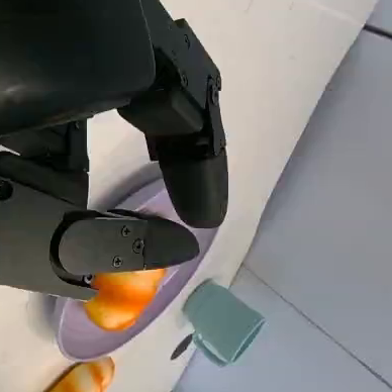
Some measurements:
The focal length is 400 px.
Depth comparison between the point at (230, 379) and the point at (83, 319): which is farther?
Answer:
the point at (230, 379)
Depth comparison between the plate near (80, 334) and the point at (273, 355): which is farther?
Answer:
the point at (273, 355)
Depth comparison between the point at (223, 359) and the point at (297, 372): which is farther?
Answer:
the point at (297, 372)
